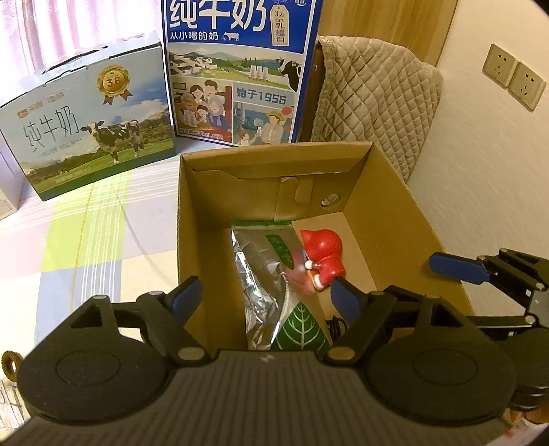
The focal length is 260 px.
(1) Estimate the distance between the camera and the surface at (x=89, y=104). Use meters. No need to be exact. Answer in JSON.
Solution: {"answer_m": 0.26}
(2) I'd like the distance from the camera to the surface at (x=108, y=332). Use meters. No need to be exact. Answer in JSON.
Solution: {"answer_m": 0.06}
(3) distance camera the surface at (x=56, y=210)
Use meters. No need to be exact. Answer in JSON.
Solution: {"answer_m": 0.32}
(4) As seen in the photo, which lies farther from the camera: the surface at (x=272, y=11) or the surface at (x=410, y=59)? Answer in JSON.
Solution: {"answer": "surface at (x=410, y=59)"}
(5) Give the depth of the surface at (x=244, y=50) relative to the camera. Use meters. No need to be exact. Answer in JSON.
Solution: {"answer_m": 0.29}
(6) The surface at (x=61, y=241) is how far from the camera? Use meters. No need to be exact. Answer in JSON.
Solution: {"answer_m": 0.29}
